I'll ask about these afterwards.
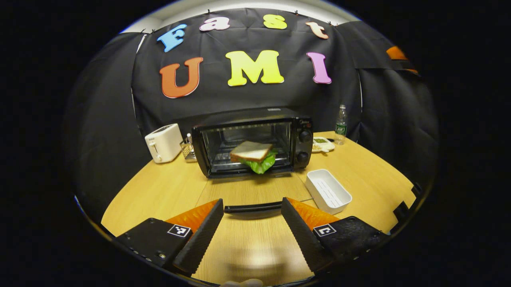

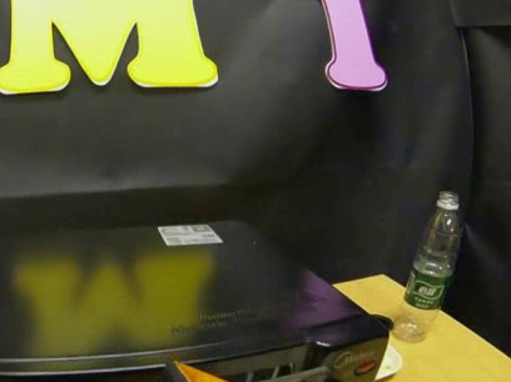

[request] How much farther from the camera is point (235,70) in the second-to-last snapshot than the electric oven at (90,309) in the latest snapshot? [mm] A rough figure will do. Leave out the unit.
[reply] 391
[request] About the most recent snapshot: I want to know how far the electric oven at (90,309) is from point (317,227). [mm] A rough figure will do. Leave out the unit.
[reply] 544
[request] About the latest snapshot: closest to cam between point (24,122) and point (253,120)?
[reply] point (24,122)
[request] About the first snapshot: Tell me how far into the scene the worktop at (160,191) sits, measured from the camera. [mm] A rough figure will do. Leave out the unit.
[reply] 297
